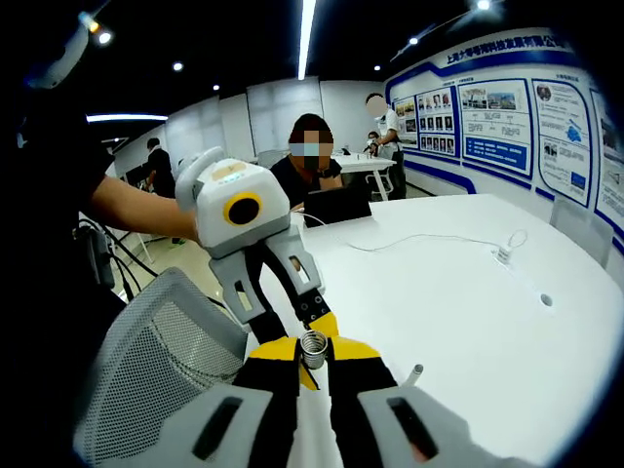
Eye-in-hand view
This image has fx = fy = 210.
Input: Compute the depth of the table located at 429,283 in camera coordinates.
(a) 53 cm
(b) 24 cm
(c) 35 cm
(d) 16 cm
Output: c
Input: Compute the depth of the pin located at 414,373 in camera coordinates.
(a) 16 cm
(b) 9 cm
Output: a
Input: Compute the depth of the spring located at 312,344 in camera coordinates.
(a) 11 cm
(b) 46 cm
(c) 23 cm
Output: a
Input: Compute the depth of the surface at 398,201 in camera coordinates.
(a) 157 cm
(b) 80 cm
Output: b
Input: Compute the depth of the surface at 392,329 in camera coordinates.
(a) 97 cm
(b) 52 cm
(c) 28 cm
Output: c
Input: Compute the depth of the surface at 431,318 in camera coordinates.
(a) 19 cm
(b) 28 cm
Output: b
Input: What's nearer the camera in this picture, the surface at 424,325 or the surface at 252,167?
(a) the surface at 252,167
(b) the surface at 424,325
Output: a
Input: How far apart, point to point, are the table located at 429,283 and the spring located at 312,344?
(a) 16 cm
(b) 7 cm
(c) 4 cm
(d) 33 cm
Output: d
